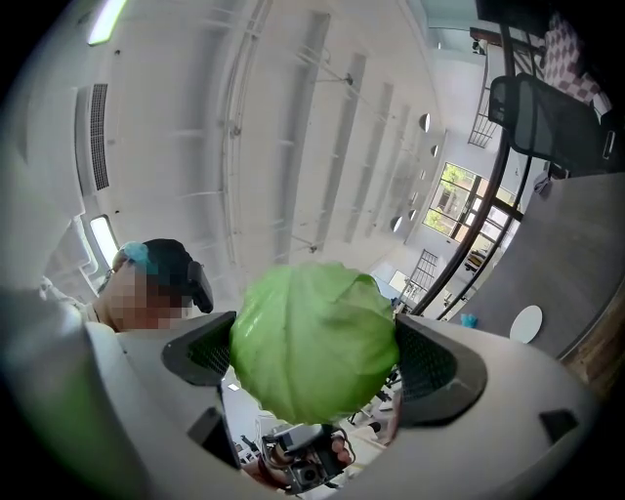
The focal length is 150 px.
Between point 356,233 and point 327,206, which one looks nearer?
point 327,206

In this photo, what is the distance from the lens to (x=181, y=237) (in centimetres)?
159.6

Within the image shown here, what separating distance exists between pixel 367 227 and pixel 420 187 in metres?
3.121

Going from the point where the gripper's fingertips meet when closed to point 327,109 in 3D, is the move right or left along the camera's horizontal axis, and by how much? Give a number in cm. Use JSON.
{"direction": "right", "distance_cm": 29.4}

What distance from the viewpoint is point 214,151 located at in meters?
1.357

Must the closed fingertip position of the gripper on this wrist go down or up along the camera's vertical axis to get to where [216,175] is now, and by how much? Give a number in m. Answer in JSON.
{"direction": "up", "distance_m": 0.916}

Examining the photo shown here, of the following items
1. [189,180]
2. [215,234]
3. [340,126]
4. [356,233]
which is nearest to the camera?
[189,180]

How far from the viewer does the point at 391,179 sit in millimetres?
4903

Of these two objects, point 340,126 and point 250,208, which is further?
point 340,126

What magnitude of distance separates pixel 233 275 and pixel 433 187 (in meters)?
8.040

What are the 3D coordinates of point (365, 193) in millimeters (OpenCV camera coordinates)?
(1654, -1637, 4348)

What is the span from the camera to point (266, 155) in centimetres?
196.4

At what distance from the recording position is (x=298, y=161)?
2.316m

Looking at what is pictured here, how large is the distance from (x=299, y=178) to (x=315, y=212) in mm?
1242

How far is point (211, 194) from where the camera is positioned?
5.257 ft

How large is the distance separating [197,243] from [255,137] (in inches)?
66.94

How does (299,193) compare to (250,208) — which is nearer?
(250,208)

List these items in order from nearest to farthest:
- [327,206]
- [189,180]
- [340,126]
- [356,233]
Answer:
[189,180]
[340,126]
[327,206]
[356,233]

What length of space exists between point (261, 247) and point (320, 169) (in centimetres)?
209.3

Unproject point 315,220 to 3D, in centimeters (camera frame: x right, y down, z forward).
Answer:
(7.3, -65.7, 372.1)

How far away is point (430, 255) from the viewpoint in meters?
5.960

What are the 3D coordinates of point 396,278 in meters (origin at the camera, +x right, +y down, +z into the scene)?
(3.515, 1.381, 5.621)

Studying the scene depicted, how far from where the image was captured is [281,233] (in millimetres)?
3002

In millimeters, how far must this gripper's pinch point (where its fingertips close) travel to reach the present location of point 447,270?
1241

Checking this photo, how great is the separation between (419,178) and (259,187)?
6.577 meters

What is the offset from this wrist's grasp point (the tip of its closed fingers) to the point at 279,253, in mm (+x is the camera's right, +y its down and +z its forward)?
(-735, 114, 3128)

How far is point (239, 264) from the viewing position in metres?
2.387
